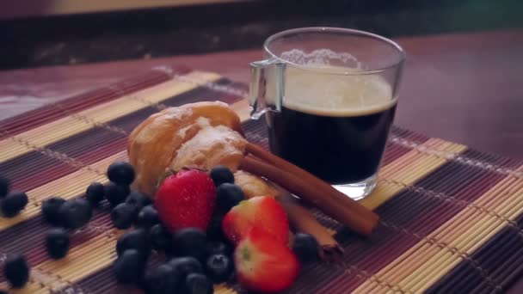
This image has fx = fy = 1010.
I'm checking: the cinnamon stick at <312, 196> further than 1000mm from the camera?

No

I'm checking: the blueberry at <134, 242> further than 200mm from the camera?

Yes

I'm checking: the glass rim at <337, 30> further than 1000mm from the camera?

No

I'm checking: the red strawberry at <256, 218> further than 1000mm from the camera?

No

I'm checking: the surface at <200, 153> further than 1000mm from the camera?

No

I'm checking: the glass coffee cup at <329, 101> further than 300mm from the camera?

Yes

